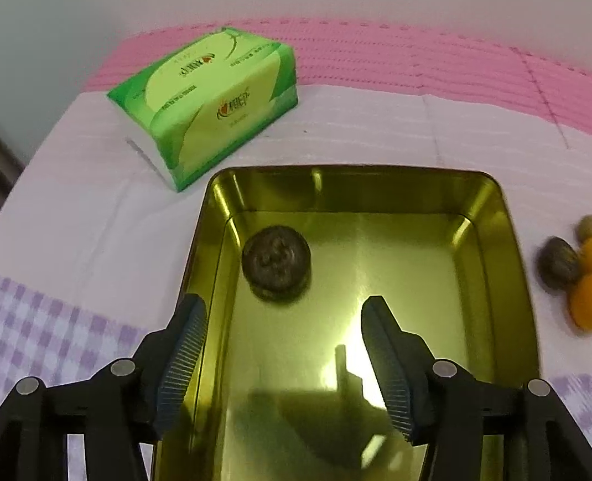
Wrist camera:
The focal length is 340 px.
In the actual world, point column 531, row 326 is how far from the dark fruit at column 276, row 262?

~14.4 centimetres

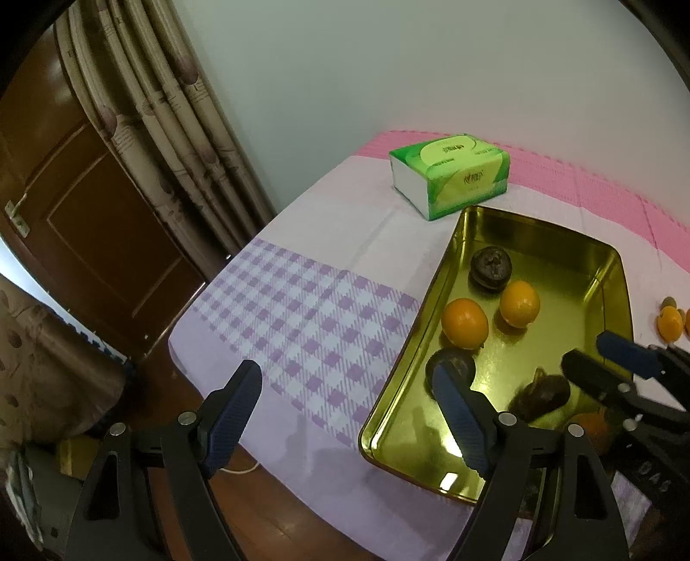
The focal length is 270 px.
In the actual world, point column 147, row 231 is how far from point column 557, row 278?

~127.4 centimetres

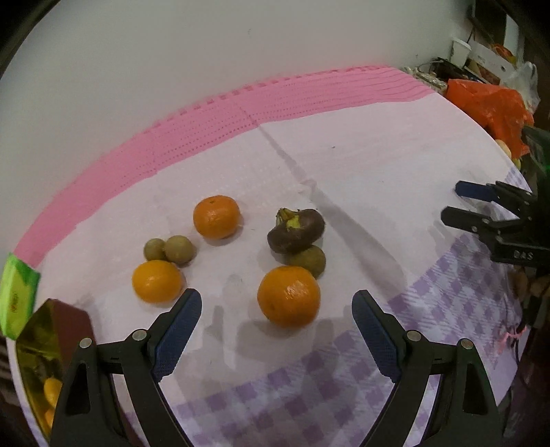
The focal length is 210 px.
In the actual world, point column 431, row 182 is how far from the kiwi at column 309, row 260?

~16.8 centimetres

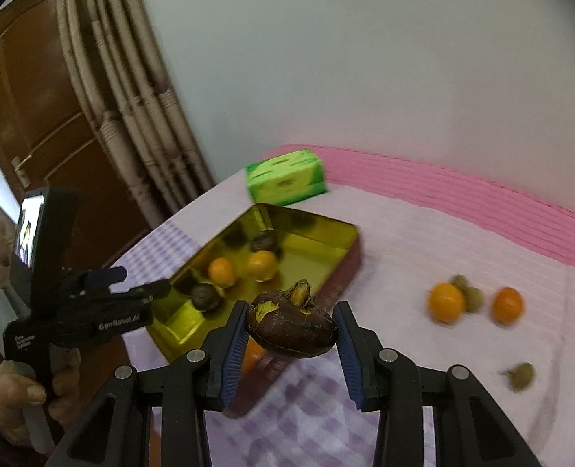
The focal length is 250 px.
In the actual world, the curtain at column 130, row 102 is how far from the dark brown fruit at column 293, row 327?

~125.7 centimetres

